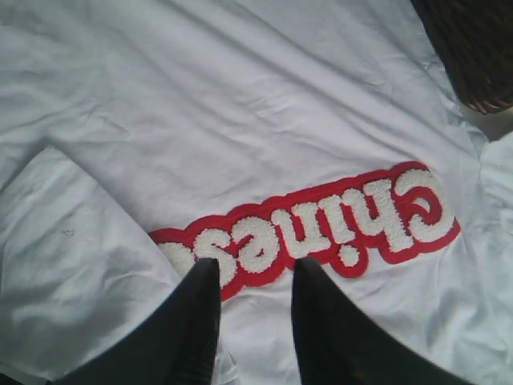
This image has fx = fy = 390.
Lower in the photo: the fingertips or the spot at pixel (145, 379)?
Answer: The spot at pixel (145, 379).
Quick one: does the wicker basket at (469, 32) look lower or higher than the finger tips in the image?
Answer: Higher.
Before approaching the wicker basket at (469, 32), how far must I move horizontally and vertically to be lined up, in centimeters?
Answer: 22.8 centimetres to the right, 6.8 centimetres up.
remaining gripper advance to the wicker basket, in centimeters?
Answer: 34.3 centimetres.
